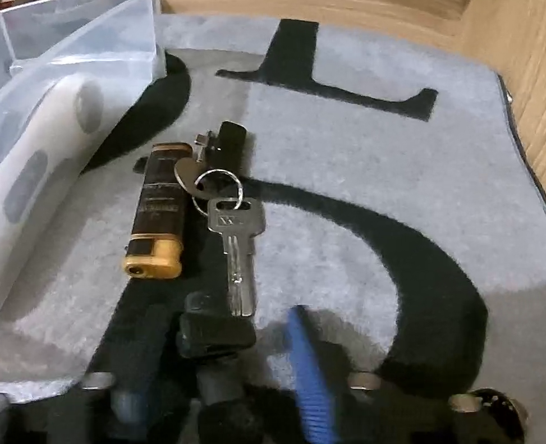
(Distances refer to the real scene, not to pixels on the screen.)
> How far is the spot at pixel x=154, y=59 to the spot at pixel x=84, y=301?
Around 7.3 inches.
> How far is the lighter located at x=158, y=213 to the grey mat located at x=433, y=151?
Around 6.7 inches.
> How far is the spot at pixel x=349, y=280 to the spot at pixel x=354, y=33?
Around 10.5 inches.
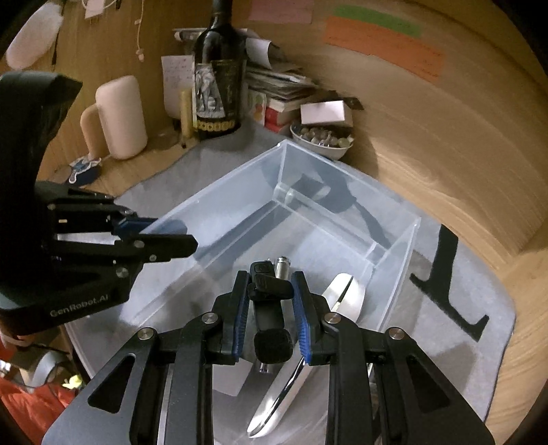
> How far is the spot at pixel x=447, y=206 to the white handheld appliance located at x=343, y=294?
Around 12.2 inches.
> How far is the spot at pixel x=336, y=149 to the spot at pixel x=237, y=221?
Around 7.3 inches.
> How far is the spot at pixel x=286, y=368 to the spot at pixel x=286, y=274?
Around 3.1 inches.
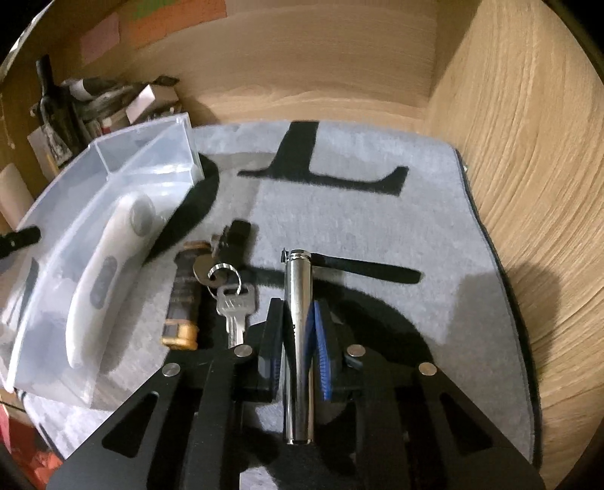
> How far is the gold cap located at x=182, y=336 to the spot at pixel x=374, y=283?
Around 4.7 inches.
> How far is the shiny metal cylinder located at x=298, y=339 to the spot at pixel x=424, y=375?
Around 2.4 inches.
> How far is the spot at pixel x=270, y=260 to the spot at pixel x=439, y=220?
Around 5.8 inches.
